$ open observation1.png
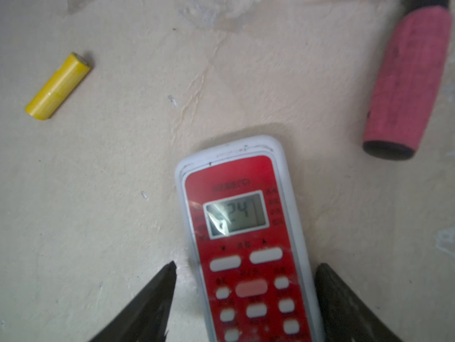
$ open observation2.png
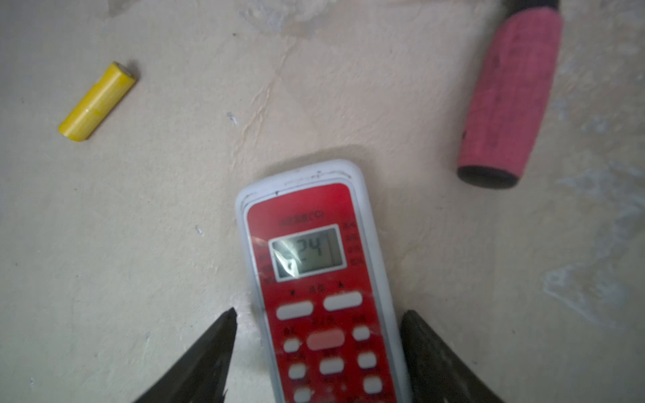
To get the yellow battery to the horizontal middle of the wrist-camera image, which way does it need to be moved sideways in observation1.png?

right

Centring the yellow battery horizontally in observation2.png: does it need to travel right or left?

right

